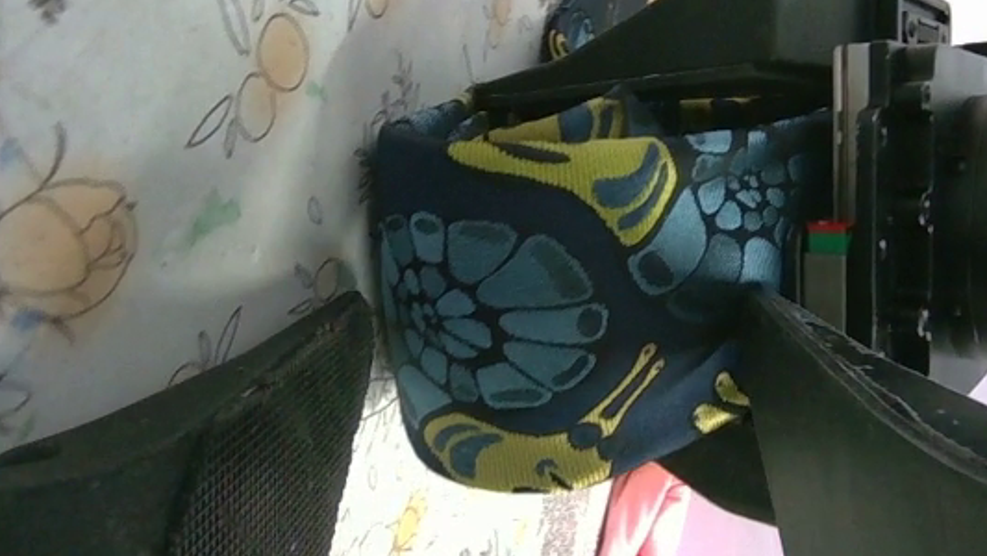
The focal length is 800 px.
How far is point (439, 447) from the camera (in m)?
0.14
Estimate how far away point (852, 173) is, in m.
0.15
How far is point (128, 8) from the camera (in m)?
0.09
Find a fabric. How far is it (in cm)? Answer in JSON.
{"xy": [584, 227], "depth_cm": 12.5}
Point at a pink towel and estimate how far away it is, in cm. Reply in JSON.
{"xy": [643, 527], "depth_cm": 58.3}
